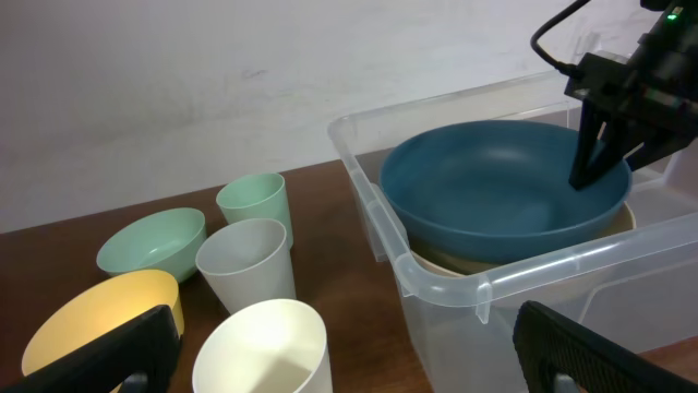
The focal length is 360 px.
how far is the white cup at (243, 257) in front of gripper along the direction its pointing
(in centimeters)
Approximately 20.2 cm.
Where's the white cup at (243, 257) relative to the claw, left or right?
Left, judging by the image.
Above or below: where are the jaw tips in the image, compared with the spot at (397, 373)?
In the image, the jaw tips are above the spot at (397, 373).
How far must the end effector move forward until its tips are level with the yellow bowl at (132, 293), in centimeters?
Approx. 19.3 cm.
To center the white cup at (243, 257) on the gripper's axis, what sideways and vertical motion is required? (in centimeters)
To center the white cup at (243, 257) on the tool axis, the gripper moves 10.0 cm to the left and 12.4 cm down.
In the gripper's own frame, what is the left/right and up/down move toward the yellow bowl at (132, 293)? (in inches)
It's 8.3 in to the left and 6.3 in down.
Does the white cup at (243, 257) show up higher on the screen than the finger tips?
Yes.
